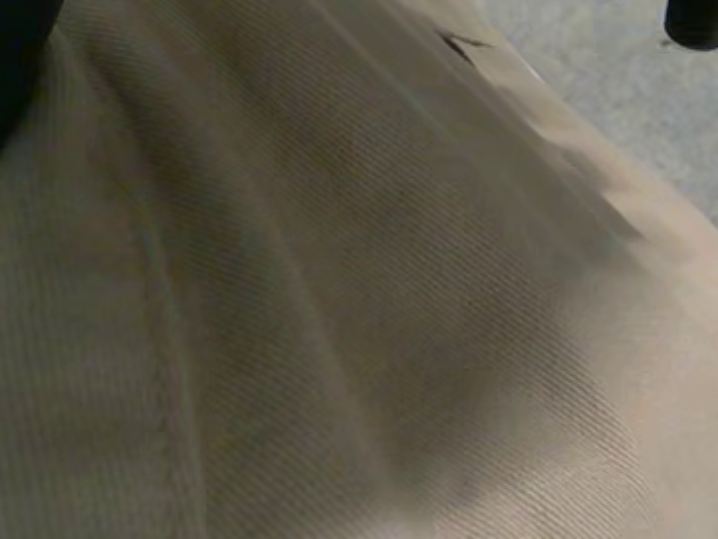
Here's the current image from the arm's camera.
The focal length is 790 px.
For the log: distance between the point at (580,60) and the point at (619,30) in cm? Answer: It comes to 4 cm.
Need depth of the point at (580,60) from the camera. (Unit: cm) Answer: Roughly 70 cm.
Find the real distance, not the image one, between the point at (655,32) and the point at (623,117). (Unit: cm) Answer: 8 cm
